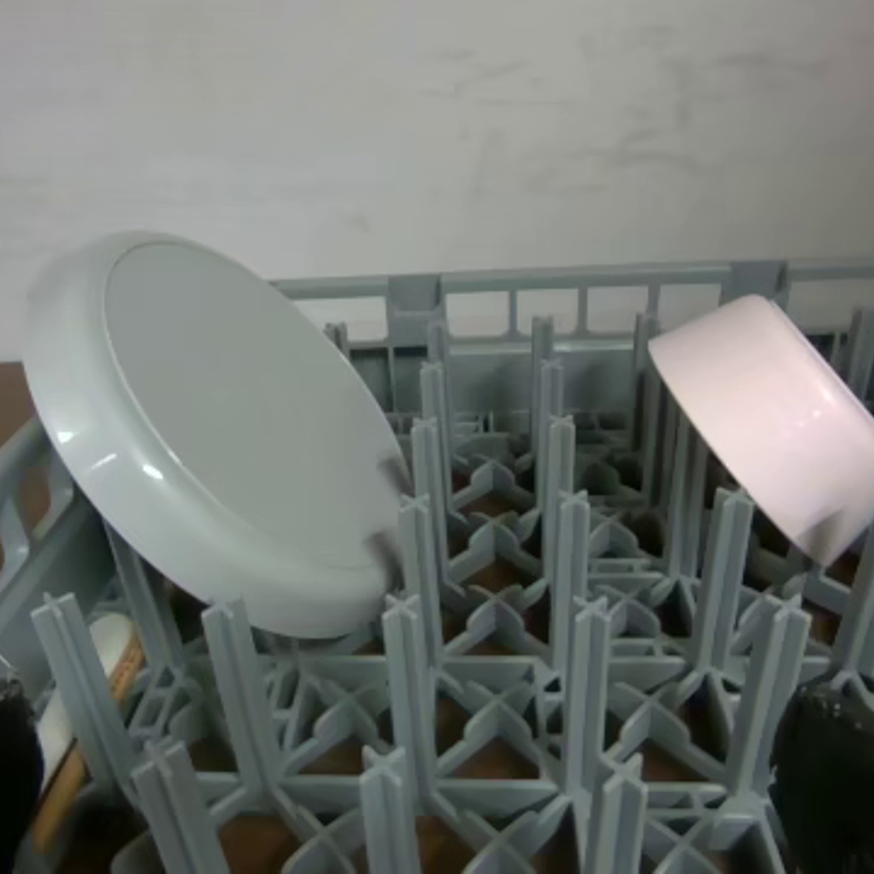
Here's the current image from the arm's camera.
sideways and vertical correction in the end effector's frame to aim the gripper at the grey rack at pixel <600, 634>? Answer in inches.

right: 2.1 in, then down: 2.7 in

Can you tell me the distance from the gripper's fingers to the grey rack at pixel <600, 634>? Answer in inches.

5.3 in

